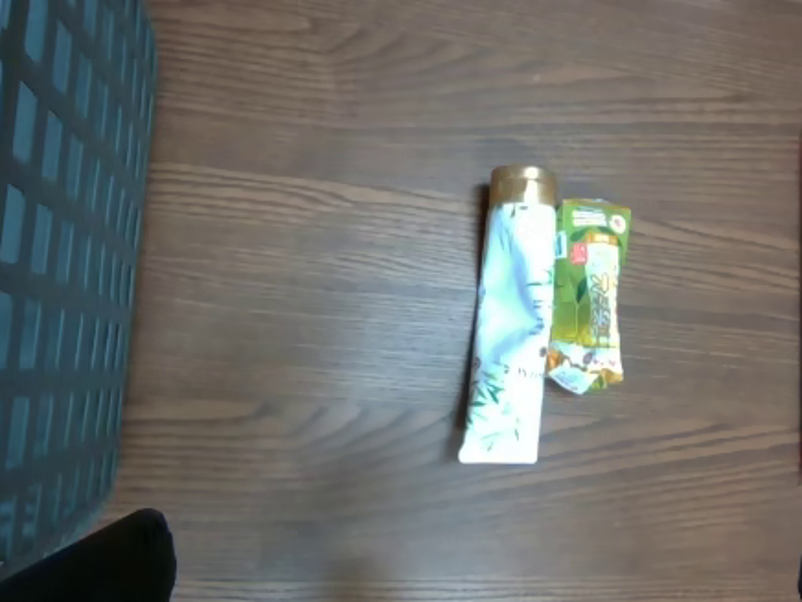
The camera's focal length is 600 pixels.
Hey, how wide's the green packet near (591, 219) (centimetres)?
I'd estimate 4.2 centimetres.

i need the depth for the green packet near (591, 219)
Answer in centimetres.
The camera is 43.2 centimetres from the green packet near (591, 219).

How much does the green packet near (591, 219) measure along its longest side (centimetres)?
About 13.9 centimetres, I think.

